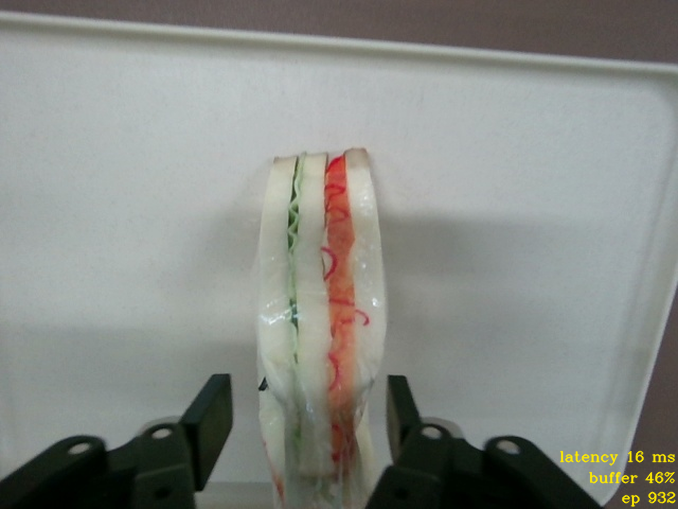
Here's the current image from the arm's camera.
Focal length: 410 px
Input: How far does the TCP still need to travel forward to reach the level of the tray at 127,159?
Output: roughly 0.051 m
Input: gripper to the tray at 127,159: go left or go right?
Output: left
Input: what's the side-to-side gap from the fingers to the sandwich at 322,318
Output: right by 0.005 m
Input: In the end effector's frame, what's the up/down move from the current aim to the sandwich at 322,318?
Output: up by 0.034 m
